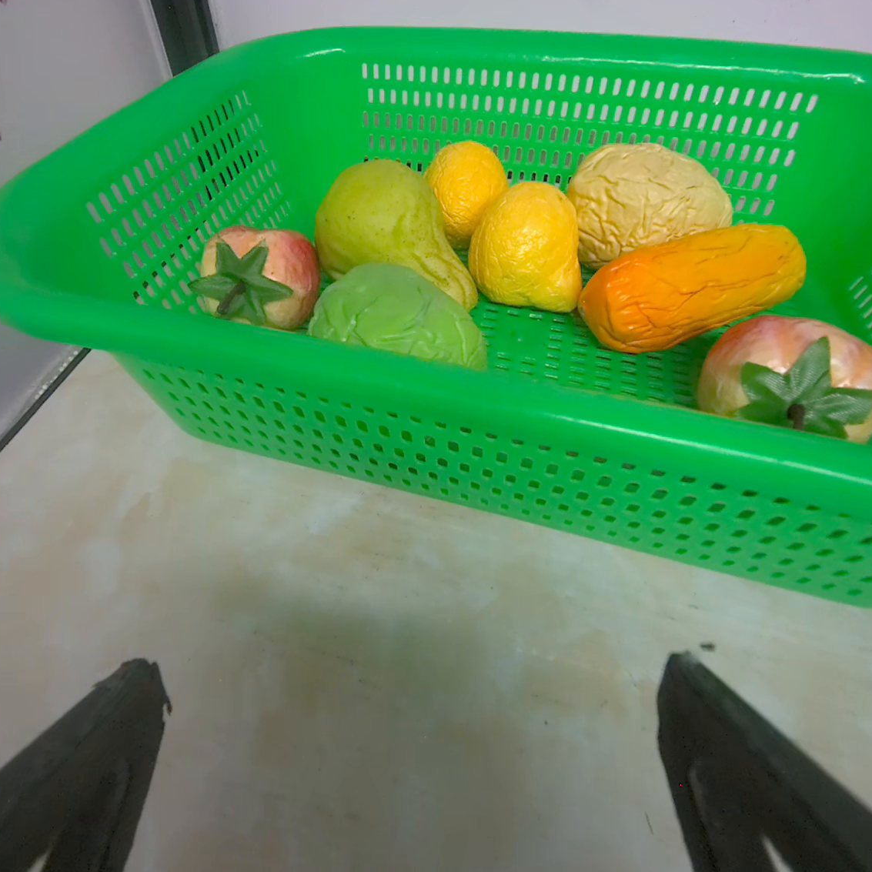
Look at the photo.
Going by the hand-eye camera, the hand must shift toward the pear up.
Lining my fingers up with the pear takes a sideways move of 0.3cm to the left.
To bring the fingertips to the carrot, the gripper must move 13.0cm to the right, 2.5cm up and 16.0cm forward.
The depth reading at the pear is 24.0cm.
